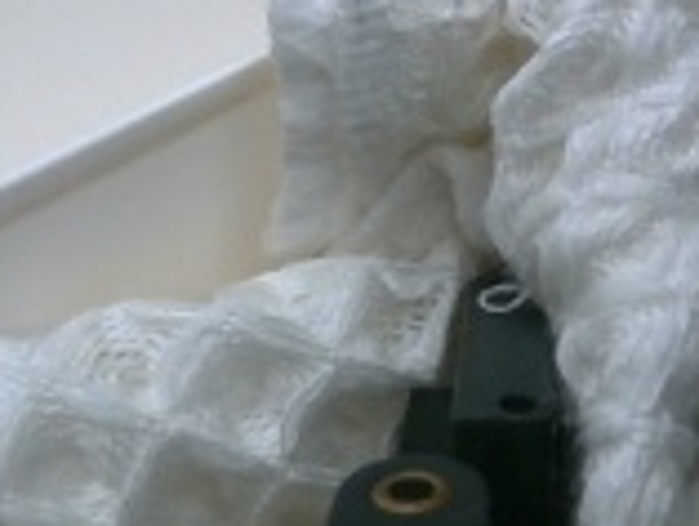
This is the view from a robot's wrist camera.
Q1. Quick one: depth of the white cloth at <581, 176>?
A1. 8.5 cm

Q2. What is the direct line distance between the point at <629, 234> and the white cloth at <581, 176>?
A2. 0.7 cm

Q3. What's the z-distance of the point at <687, 287> from the camera?
A3. 7.9 cm

Q4. the depth at the point at <585, 28>?
A4. 8.4 cm

Q5. Looking at this photo, what's the depth of the point at <540, 523>?
A5. 7.5 cm

